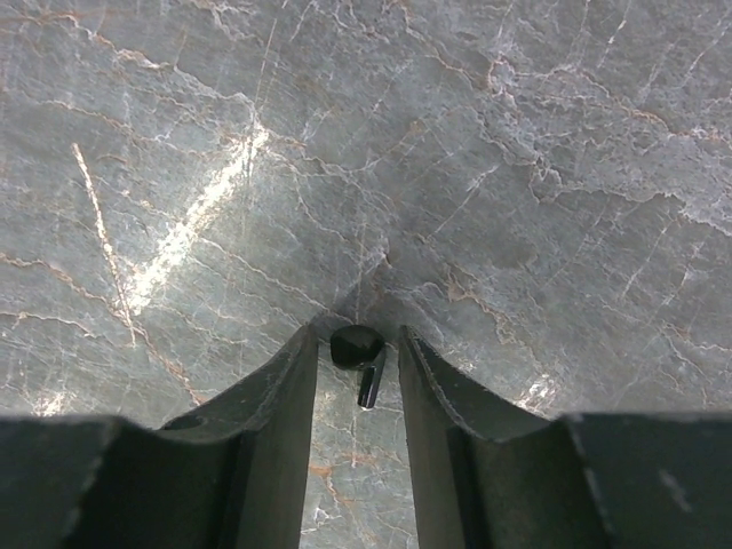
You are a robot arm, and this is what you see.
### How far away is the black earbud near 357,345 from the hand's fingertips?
0.3 cm

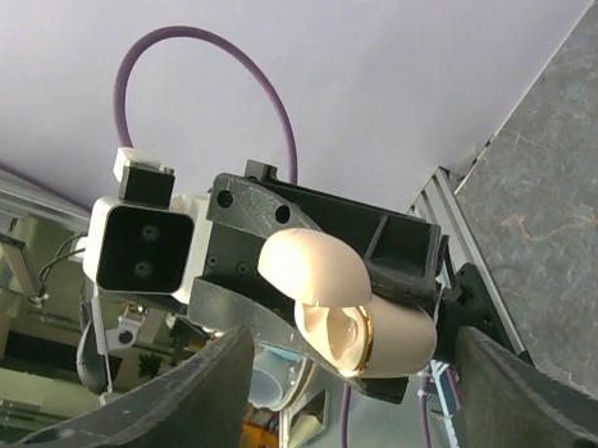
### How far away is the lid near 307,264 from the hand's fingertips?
2.9 cm

